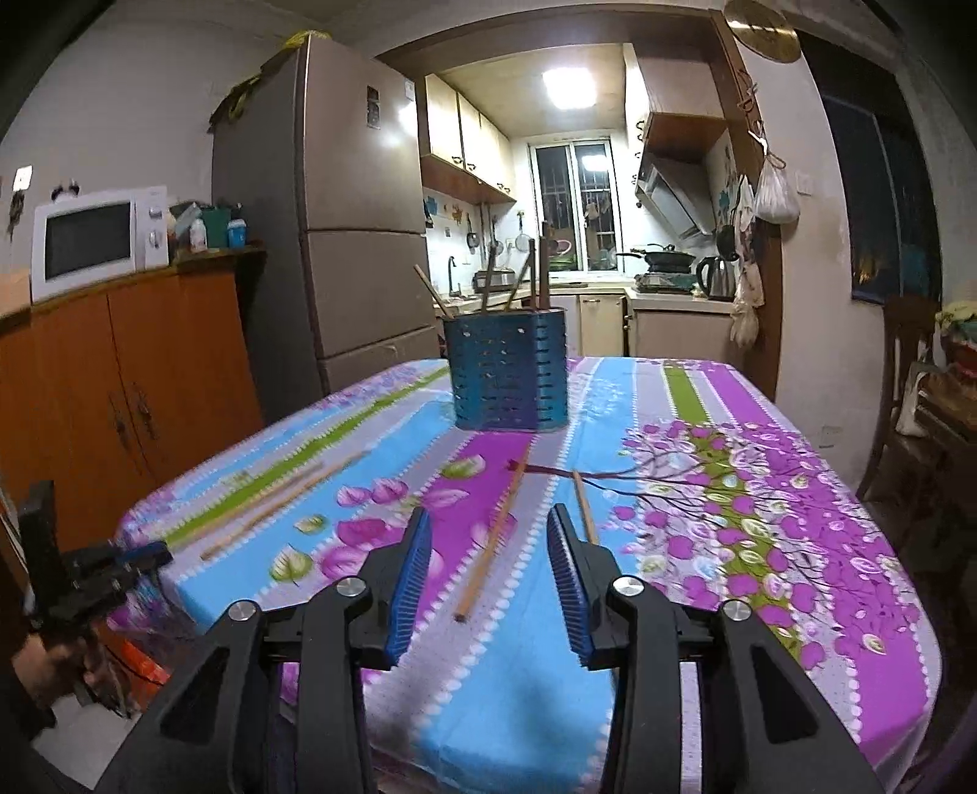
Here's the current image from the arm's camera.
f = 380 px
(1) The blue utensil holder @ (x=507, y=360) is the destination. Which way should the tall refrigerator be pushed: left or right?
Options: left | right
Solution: right
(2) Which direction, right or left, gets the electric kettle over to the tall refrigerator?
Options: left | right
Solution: left
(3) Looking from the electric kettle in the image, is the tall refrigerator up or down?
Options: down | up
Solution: up
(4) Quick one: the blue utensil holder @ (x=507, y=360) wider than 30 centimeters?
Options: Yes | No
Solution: No
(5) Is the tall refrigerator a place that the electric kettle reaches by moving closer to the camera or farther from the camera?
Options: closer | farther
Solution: closer
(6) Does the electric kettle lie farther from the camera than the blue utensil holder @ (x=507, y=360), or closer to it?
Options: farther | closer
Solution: farther
